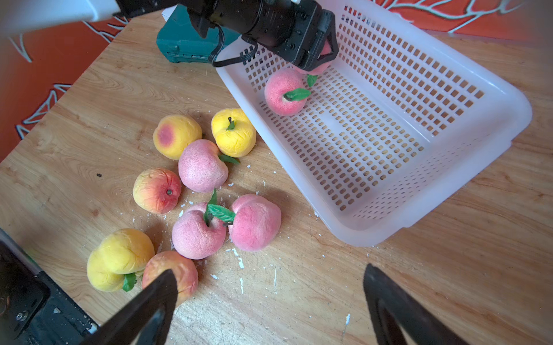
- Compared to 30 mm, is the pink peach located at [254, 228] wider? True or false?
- True
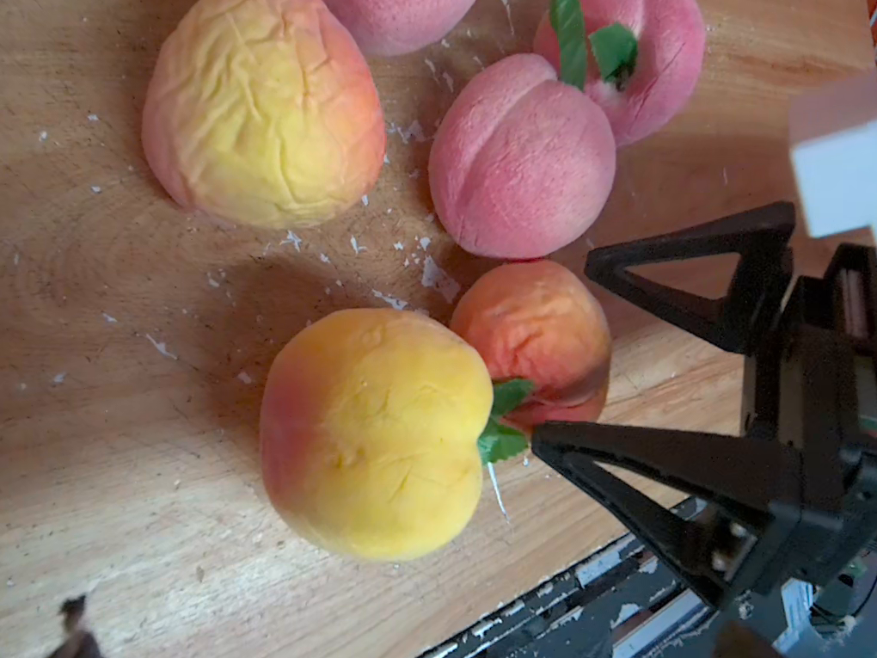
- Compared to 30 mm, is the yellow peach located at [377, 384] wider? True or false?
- True
